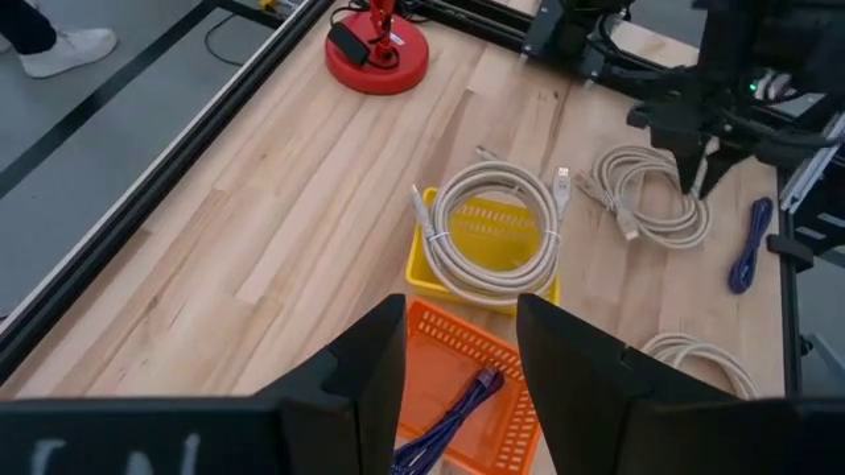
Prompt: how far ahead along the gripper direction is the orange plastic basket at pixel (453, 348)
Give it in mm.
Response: approx. 274 mm

